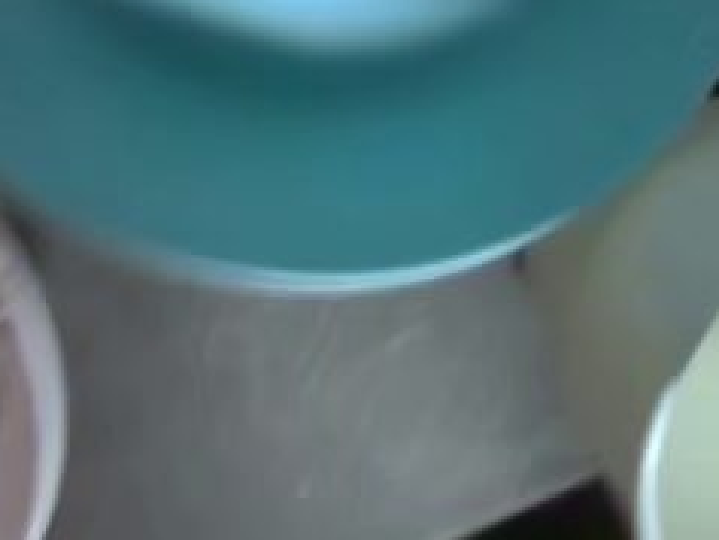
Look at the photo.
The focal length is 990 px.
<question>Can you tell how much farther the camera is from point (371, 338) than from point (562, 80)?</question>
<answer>approx. 4.4 cm</answer>
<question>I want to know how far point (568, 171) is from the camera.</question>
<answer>approx. 13.8 cm</answer>
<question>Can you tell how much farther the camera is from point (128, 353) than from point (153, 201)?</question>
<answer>approx. 5.2 cm</answer>
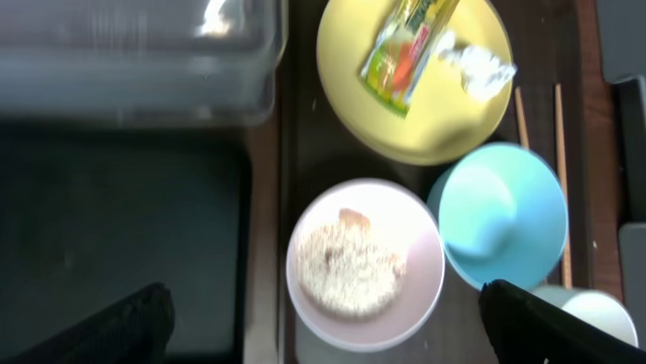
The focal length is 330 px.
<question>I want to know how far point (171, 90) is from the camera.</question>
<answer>approx. 23.8 cm</answer>
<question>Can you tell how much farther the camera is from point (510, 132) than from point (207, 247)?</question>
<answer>approx. 6.3 cm</answer>
